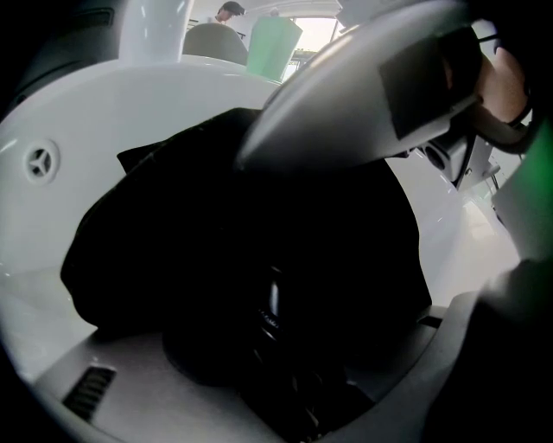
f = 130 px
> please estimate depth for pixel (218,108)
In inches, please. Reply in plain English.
The camera is separated from pixel (218,108) by 3.5 in.
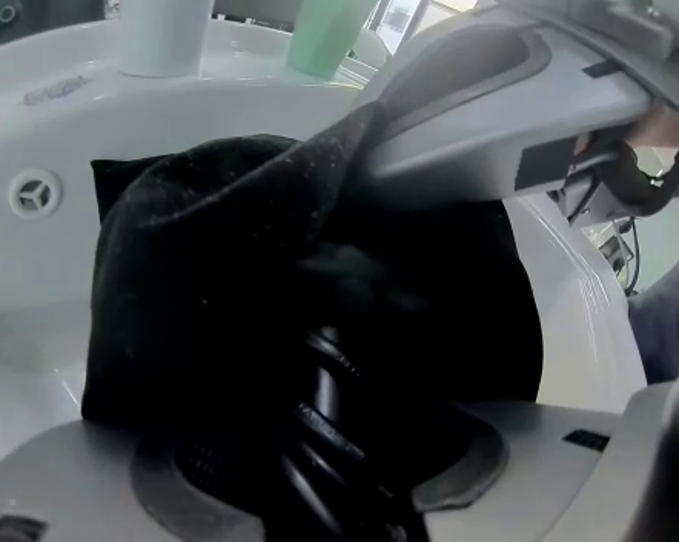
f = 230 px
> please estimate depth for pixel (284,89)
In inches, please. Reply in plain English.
The camera is separated from pixel (284,89) by 5.6 in.
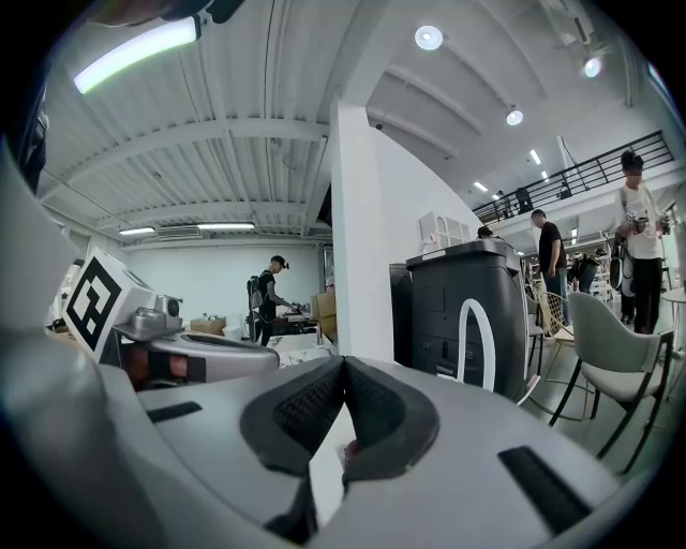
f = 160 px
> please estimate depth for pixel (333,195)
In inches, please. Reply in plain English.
The camera is separated from pixel (333,195) by 36.6 in.
